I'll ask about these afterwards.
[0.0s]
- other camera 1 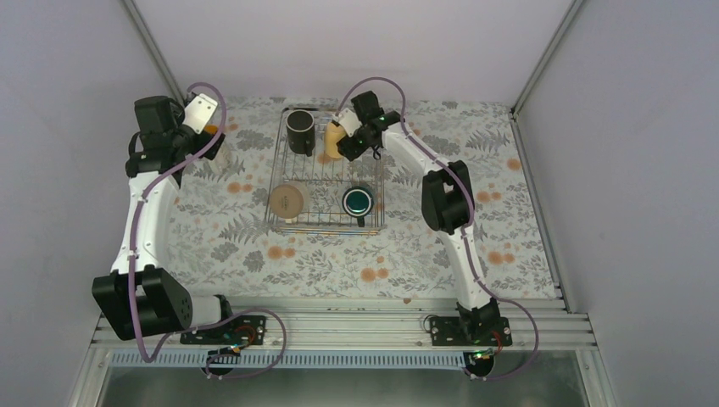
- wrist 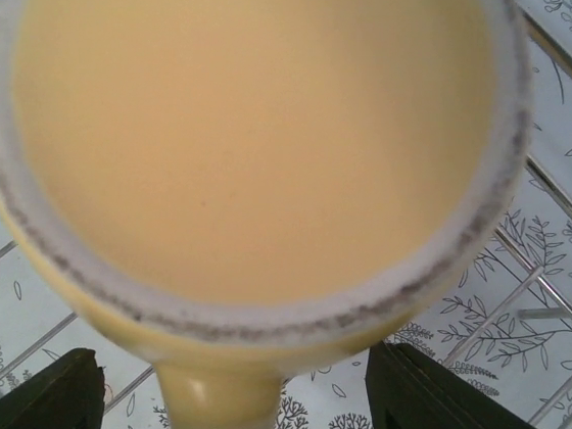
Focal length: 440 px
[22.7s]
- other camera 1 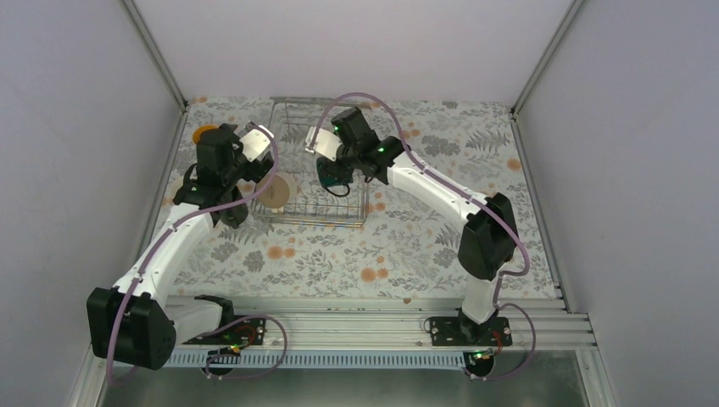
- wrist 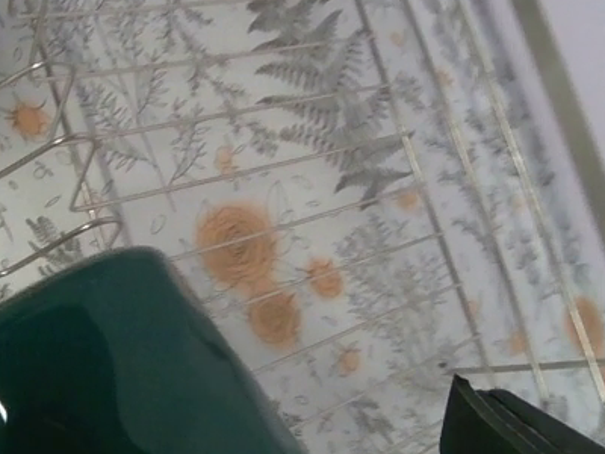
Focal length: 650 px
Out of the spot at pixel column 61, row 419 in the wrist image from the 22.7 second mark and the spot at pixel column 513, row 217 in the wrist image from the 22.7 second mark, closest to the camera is the spot at pixel column 61, row 419 in the wrist image from the 22.7 second mark.
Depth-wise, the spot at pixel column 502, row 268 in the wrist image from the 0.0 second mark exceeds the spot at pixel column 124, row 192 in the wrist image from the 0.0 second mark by 5.2 in.
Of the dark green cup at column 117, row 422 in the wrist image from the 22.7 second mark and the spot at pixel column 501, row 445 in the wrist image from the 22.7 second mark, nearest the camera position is the spot at pixel column 501, row 445 in the wrist image from the 22.7 second mark.
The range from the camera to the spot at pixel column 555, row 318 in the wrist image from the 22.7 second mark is 18.0 in.
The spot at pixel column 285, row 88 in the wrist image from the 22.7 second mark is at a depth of 14.7 in.
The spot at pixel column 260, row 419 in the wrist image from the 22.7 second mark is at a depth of 5.8 in.
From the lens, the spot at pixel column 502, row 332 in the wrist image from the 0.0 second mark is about 7.0 in away.
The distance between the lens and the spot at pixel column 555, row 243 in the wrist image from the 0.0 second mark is 7.3 in.
